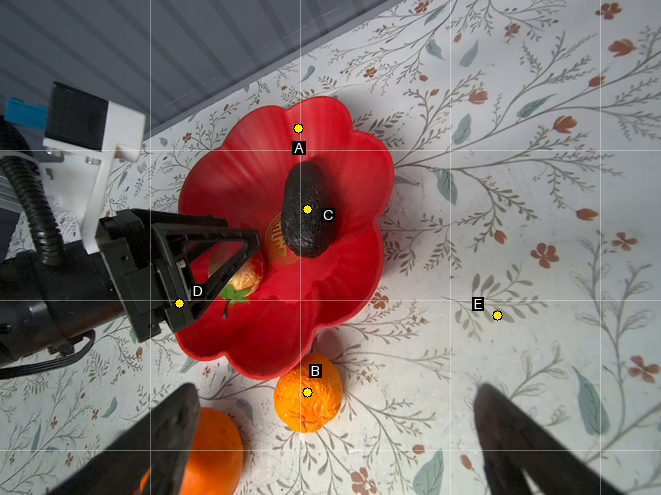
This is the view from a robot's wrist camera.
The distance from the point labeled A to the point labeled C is four inches.
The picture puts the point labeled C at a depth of nine inches.
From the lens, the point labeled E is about eight inches away.
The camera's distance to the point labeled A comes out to twelve inches.
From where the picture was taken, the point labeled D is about seven inches away.
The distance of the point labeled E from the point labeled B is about six inches.
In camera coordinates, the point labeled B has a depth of eight inches.
